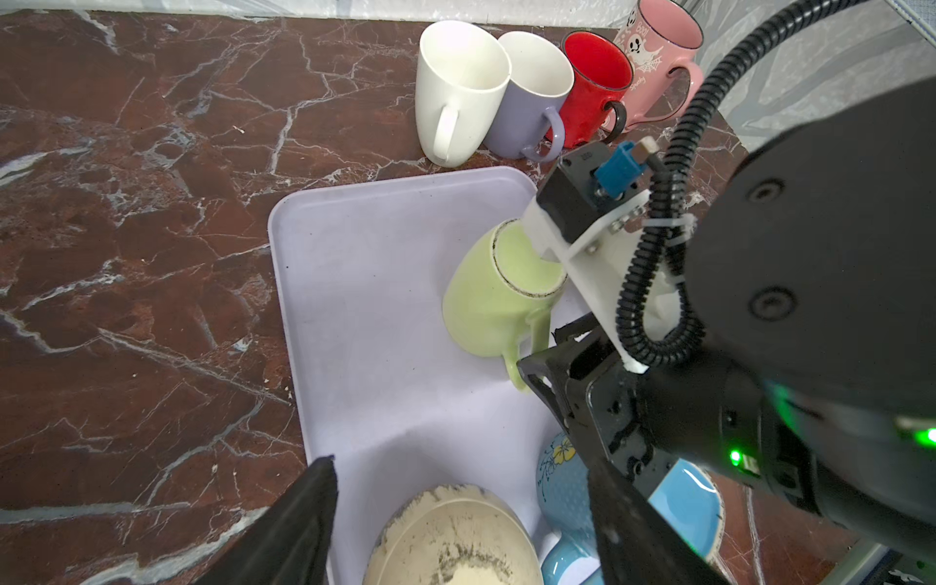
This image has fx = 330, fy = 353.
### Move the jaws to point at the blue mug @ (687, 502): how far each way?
12.5cm right, 9.3cm down.

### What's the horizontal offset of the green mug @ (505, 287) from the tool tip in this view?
2.7cm right.

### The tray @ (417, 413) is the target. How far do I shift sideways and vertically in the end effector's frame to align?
3.6cm left, 11.1cm down.

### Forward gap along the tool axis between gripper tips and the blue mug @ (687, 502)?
Around 5.2cm.

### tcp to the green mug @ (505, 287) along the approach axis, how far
Around 12.4cm.

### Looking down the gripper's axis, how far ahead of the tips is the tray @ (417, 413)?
Around 13.3cm.

